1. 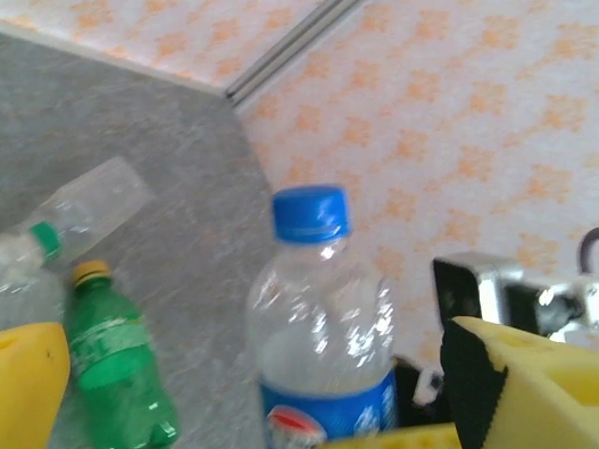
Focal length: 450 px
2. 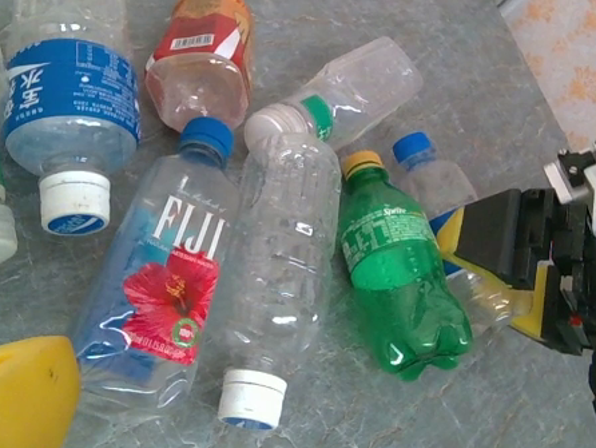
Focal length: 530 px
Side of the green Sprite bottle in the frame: right.
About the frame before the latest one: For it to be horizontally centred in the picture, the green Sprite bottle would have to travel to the right.
